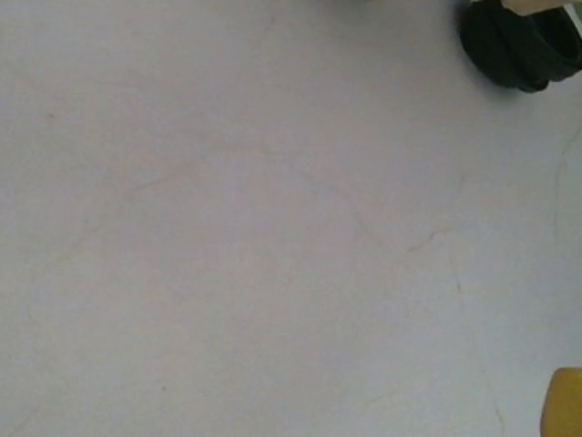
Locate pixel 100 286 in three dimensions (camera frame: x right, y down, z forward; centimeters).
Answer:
(-7.4, 2.6, 24.3)

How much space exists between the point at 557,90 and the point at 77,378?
45.1cm

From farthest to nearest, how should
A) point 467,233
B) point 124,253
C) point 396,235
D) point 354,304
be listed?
point 467,233 > point 396,235 > point 354,304 > point 124,253

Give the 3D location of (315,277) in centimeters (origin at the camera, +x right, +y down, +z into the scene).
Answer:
(1.2, 2.8, 31.4)

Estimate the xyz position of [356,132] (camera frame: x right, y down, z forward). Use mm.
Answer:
(36, -49, 357)

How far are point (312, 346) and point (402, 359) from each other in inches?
2.41

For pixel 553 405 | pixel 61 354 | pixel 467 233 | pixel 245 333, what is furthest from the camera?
pixel 467 233

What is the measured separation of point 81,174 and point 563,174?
15.17 inches

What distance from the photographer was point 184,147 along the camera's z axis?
28.2cm

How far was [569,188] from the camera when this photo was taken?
499 millimetres

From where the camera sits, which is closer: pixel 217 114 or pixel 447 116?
pixel 217 114

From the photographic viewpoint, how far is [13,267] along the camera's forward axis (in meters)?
0.22

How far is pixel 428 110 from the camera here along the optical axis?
0.41m

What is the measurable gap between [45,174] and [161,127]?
58mm

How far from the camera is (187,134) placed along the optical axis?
285mm

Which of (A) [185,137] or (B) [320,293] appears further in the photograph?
(B) [320,293]

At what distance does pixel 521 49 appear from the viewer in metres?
0.42

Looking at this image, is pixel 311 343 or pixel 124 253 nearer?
pixel 124 253

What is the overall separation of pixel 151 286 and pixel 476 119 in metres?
0.28

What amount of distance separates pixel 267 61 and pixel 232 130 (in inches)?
1.98

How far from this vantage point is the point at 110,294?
0.24 metres

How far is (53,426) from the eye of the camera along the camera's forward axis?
8.72 inches

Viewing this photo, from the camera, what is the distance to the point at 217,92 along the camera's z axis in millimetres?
302
